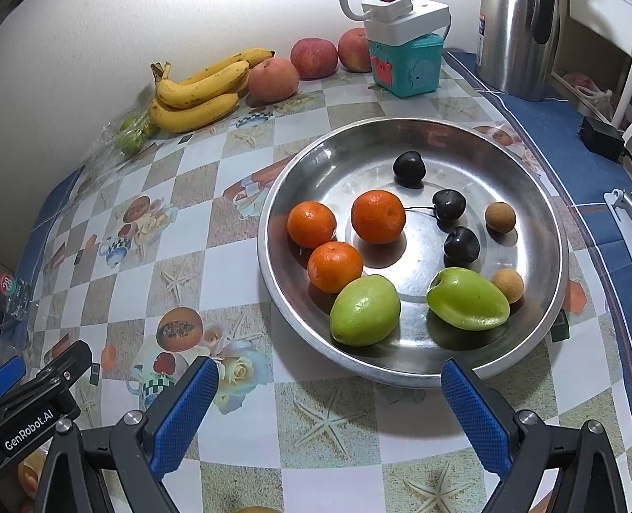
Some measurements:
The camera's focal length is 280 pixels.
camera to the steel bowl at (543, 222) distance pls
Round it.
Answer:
16 cm or so.
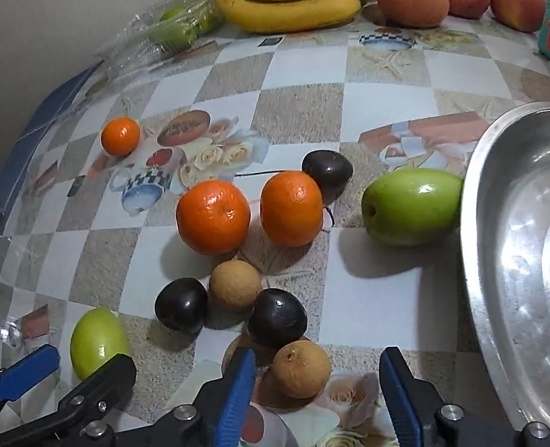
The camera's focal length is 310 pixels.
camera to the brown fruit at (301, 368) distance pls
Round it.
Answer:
11 cm or so.
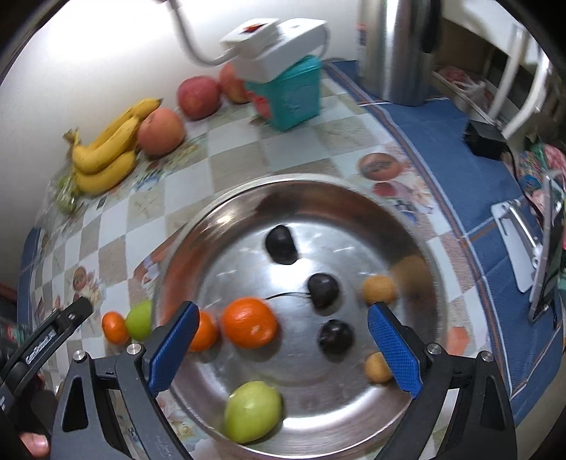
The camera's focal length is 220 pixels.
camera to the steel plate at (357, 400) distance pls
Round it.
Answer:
13 cm or so.
